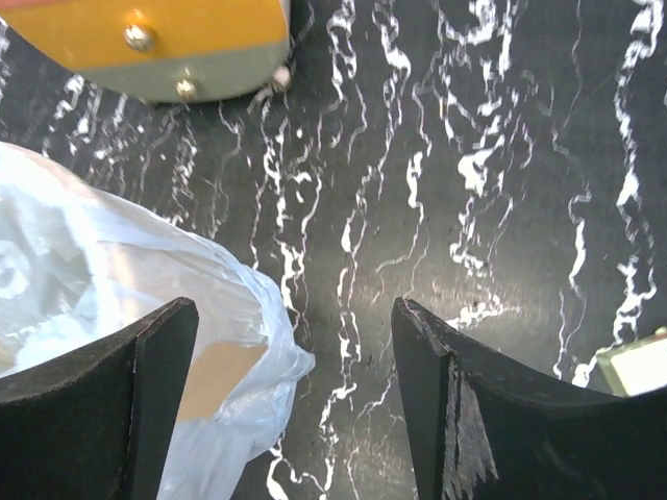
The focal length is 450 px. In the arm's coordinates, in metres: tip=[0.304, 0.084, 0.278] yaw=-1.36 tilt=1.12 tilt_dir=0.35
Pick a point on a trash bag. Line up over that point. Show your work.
Trash bag: at (23, 263)
Going straight down, the gripper lands at: (383, 339)
Error right in the image ≈ -0.182 m
Error up in the image ≈ 0.039 m
Image right, in the arm's axes = (cos(yaw), sin(yaw)) = (cos(-1.36), sin(-1.36)) = (0.209, -0.978)
Image up, in the arm's axes = (-sin(yaw), cos(yaw)) = (0.978, 0.209)
Move = error right × image right + error up × image up = -0.182 × (0.209, -0.978) + 0.039 × (0.978, 0.209) = (0.000, 0.186) m
New position = tip + move = (0.304, 0.084) + (0.000, 0.186) = (0.304, 0.270) m
Length of the move = √(0.000² + 0.186²) = 0.186 m
Lined up to begin with (within 0.02 m)? 0.186 ≥ 0.02, so no
